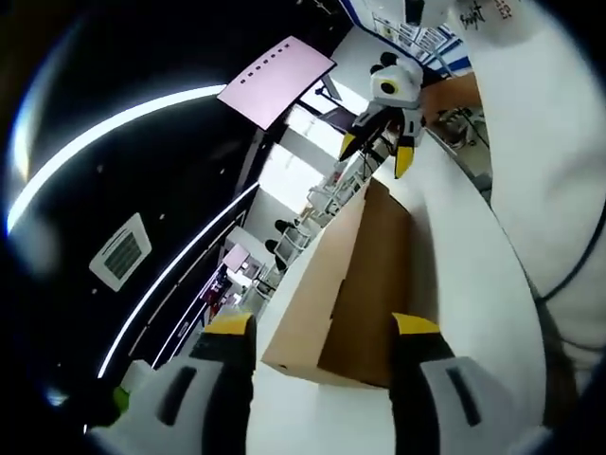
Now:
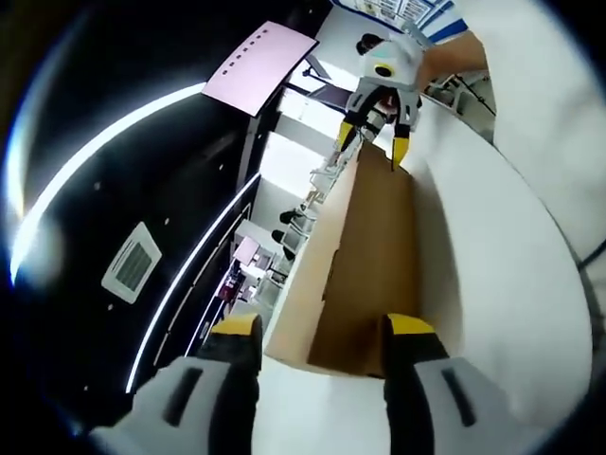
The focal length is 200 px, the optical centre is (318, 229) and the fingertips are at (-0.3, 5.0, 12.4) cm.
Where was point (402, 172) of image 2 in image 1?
[402, 210]
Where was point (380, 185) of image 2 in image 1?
[382, 221]
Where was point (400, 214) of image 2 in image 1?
[396, 248]
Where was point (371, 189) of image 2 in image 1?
[375, 225]
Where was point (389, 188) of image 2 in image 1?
[390, 224]
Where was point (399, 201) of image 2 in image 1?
[397, 236]
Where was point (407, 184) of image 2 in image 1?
[404, 219]
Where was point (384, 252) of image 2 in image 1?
[382, 282]
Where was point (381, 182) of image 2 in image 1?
[383, 219]
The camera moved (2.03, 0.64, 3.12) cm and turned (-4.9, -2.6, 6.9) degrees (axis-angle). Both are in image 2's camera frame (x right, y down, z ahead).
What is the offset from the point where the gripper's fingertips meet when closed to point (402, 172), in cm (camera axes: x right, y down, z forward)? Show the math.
Same point in image 1: (402, 210)
Lens distortion: small
With the camera's turn undone = (402, 210) rotated by (4.9, 2.6, -6.9) degrees = (410, 181)
Shift in y = 181 - 172 = 9 px, too small to triangulate
Depth by eye: about 28.4 cm
Right of the camera: about 13.2 cm
Down from the camera: about -8.8 cm
Offset = (right, down, depth) - fingertips = (13.2, -8.8, 28.4) - (-0.3, 5.0, 12.4) = (13.5, -13.8, 16.0) cm
Between the fingers? no
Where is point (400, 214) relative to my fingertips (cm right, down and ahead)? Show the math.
Same point in image 1: (396, 248)
Lens distortion: small
With the camera's turn undone = (396, 248) rotated by (4.9, 2.6, -6.9) degrees = (407, 221)
Shift in x = 407 - 400 = 7 px, too small to triangulate
Depth by eye: about 21.4 cm
Right of the camera: about 9.3 cm
Down from the camera: about -1.7 cm
Offset = (right, down, depth) - fingertips = (9.3, -1.7, 21.4) - (-0.3, 5.0, 12.4) = (9.6, -6.7, 9.0) cm
Between the fingers? no
